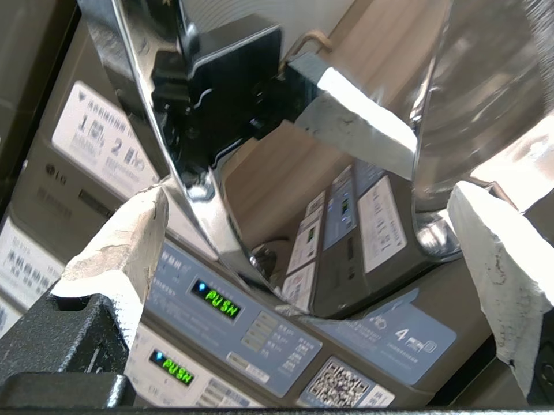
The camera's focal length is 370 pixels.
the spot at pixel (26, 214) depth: 534 millimeters
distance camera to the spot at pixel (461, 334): 448 millimeters
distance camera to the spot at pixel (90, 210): 503 millimeters
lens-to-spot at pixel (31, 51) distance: 516 millimeters
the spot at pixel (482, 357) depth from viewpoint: 477 millimeters
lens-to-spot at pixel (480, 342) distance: 460 millimeters
